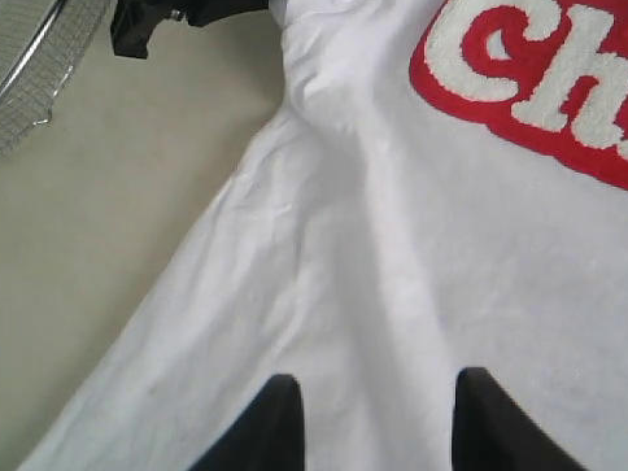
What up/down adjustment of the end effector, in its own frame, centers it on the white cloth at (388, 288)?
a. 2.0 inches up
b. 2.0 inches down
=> b
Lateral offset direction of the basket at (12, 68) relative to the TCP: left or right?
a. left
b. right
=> a
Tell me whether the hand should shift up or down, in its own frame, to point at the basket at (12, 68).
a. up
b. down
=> a
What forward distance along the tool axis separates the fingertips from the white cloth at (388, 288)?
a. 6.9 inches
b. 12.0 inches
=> a
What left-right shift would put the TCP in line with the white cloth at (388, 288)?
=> 0.3 inches to the right
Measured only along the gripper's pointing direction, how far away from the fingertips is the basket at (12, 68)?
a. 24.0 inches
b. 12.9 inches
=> b
